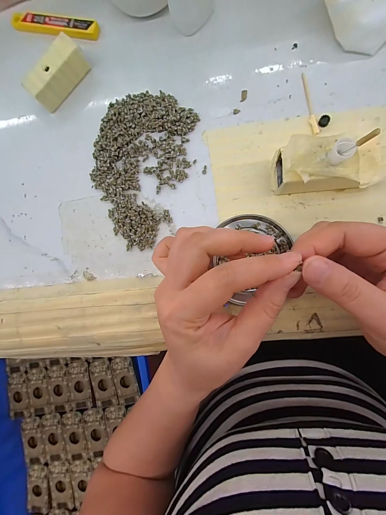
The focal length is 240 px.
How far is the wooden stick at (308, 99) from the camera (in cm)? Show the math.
Endpoints: (301, 75), (316, 134)
True size: about 5.6 cm
Size in pixels = sqrt((316 - 301)^2 + (134 - 75)^2) = 61 px
Distance from the camera = focal length * true size / size in pixels = 240 * 5.6 / 61 = 22.0 cm
